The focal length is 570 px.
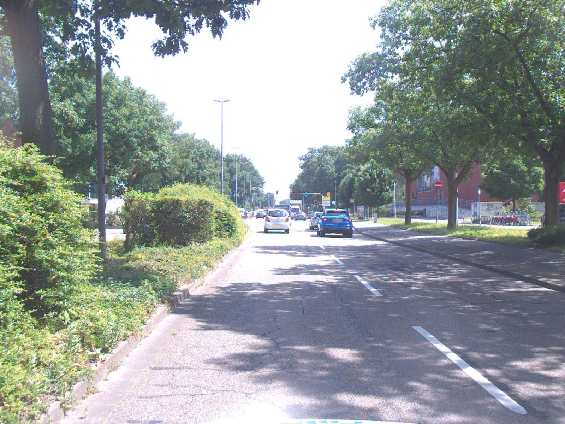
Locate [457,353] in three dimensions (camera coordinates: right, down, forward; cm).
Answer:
(189, 146, 615)

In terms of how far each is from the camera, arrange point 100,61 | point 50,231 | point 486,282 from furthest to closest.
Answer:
point 100,61 > point 486,282 > point 50,231

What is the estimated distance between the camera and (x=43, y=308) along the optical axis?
18.9 ft

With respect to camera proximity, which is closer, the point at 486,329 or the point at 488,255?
the point at 486,329

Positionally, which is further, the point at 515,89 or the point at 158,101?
the point at 158,101

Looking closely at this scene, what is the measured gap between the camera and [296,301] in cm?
943

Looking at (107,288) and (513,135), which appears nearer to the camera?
(107,288)

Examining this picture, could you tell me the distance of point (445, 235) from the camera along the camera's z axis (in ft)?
93.6

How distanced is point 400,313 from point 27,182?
537 centimetres

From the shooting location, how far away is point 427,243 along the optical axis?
2316 cm

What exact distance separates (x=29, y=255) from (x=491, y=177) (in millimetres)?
51662

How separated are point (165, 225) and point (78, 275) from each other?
524 inches

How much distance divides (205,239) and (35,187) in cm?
1238

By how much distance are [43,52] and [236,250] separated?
1243cm

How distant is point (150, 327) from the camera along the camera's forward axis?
6996mm

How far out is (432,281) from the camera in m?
12.3

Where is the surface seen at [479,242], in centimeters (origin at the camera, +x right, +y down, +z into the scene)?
(769, 112, 2215)

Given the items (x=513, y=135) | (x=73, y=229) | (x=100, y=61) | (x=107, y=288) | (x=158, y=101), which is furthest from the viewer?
(x=158, y=101)

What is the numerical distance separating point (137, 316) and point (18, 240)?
5.54 ft

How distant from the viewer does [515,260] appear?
1511 centimetres

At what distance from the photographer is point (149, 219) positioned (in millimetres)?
17855

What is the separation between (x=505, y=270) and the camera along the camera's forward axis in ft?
45.1

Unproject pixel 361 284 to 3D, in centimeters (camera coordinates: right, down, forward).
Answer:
(161, 141, 1158)
